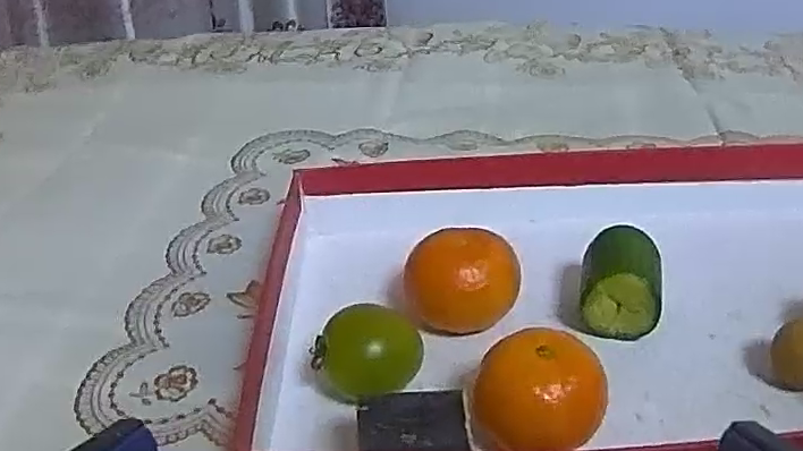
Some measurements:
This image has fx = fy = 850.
What gripper opening do I need for the green fruit @ (363,350)?
3.5 centimetres.

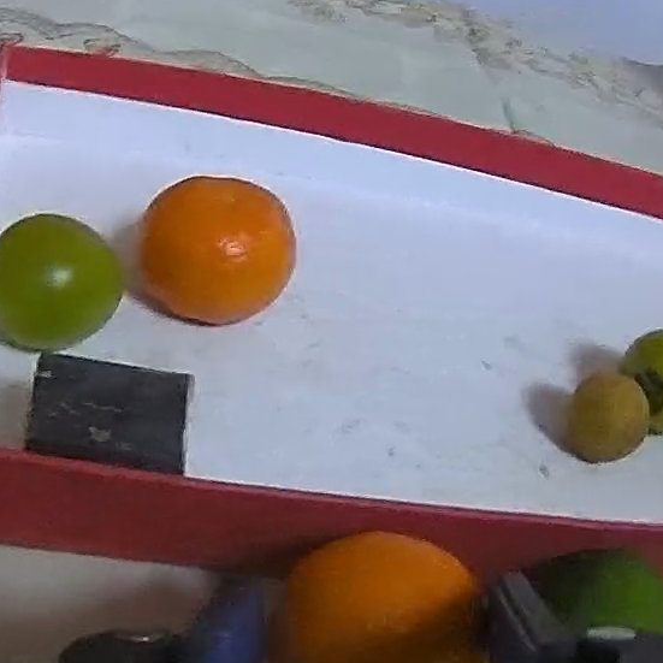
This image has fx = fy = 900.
What gripper opening do I need for the orange @ (219,241)?
4.2 centimetres.

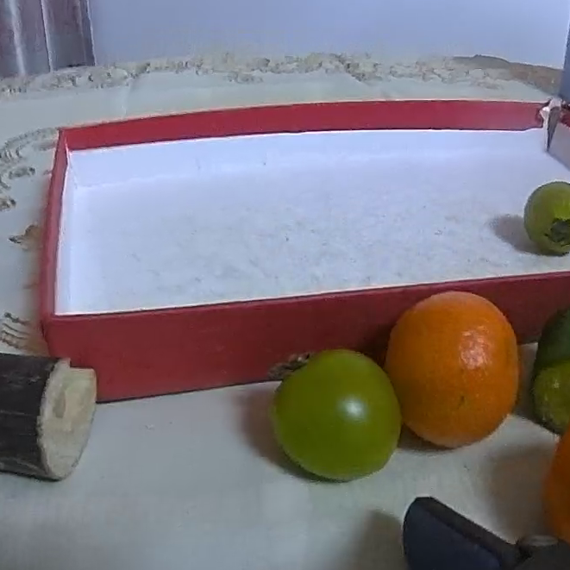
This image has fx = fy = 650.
What gripper opening do I need for the green tomato @ (337,416)?
3.3 centimetres.

